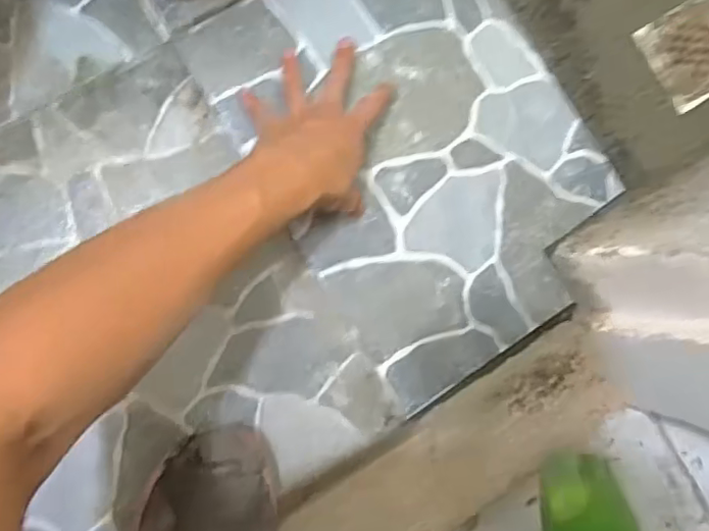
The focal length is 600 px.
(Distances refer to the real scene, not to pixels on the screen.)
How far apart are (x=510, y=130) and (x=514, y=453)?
0.982ft

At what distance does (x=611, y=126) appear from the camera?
0.617 metres

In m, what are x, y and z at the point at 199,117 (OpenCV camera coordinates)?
(-0.141, -0.135, 0.528)

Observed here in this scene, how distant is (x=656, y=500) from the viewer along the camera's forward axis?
63.4cm

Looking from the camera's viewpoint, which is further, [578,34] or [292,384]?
[578,34]

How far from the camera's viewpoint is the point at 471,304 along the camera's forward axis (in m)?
0.563

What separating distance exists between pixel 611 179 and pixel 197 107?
405 millimetres

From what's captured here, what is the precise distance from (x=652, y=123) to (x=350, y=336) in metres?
0.389

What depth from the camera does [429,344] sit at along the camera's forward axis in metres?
0.552

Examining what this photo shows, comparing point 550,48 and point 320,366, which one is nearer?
point 320,366

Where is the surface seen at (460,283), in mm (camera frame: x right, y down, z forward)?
(98, 16, 562)

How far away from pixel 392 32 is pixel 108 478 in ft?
1.542

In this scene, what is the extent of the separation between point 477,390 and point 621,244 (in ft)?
0.583

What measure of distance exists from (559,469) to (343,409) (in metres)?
0.181

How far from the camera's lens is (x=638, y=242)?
18.77 inches

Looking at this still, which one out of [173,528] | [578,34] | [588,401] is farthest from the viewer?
[578,34]

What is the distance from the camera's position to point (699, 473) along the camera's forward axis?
0.646 m

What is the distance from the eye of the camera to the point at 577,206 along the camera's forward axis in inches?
23.05

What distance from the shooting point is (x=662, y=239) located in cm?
45.3

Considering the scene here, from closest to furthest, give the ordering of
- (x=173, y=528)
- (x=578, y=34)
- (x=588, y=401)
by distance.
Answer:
(x=173, y=528)
(x=588, y=401)
(x=578, y=34)

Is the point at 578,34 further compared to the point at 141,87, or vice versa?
the point at 578,34

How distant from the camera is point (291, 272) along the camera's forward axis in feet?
1.758

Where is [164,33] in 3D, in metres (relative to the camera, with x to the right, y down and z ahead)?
(-0.174, -0.214, 0.525)
